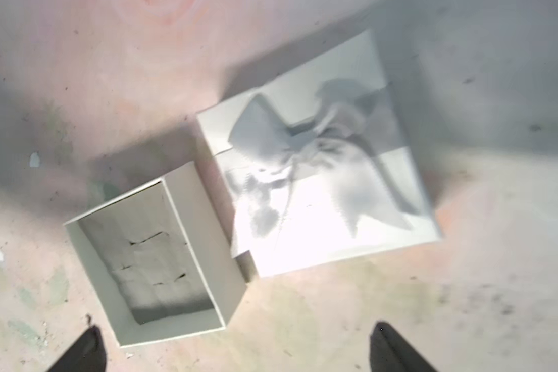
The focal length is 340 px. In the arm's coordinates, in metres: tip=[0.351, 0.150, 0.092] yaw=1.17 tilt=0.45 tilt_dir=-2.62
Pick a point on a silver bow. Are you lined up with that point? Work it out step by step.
Silver bow: pixel (287, 155)
Where the gripper would land: (278, 247)
Offset right in the picture ≈ 0.003 m
Offset up in the picture ≈ 0.038 m
Picture right, in the arm's axes = (cos(yaw), sin(yaw)) = (cos(1.17), sin(1.17)) = (0.390, 0.921)
Picture up, in the arm's axes = (-sin(yaw), cos(yaw)) = (-0.921, 0.390)
Move = offset right · picture right + offset up · picture up = 0.003 · (0.390, 0.921) + 0.038 · (-0.921, 0.390) = (-0.034, 0.018) m
Target = tip + move = (0.351, 0.150) + (-0.034, 0.018) = (0.317, 0.168) m
Length of the move = √((-0.034)² + 0.018²) = 0.038 m
Lined up (within 0.02 m)? 0.038 ≥ 0.02, so no
